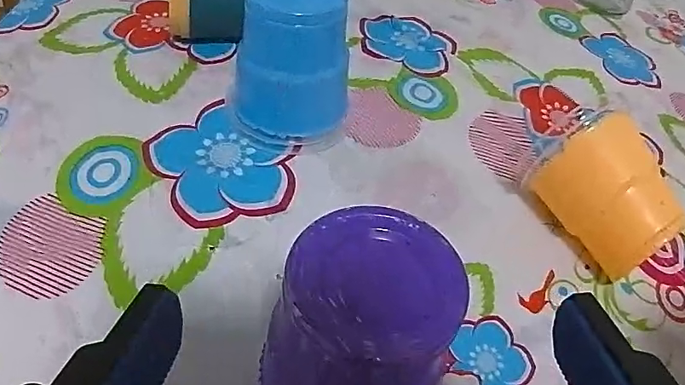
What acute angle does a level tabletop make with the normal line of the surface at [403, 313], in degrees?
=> 84
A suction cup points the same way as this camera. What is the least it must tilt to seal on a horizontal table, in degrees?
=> 42
